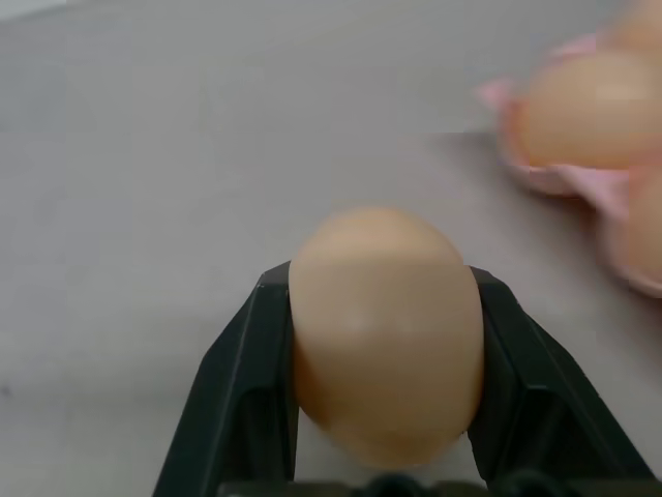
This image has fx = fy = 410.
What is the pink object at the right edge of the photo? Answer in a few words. A pink egg carton or tray
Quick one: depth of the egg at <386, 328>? 65 mm
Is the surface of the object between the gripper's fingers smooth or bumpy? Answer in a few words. Smooth
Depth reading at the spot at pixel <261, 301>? 72 mm
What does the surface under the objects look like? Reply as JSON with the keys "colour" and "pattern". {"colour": "grey", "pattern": "plain"}
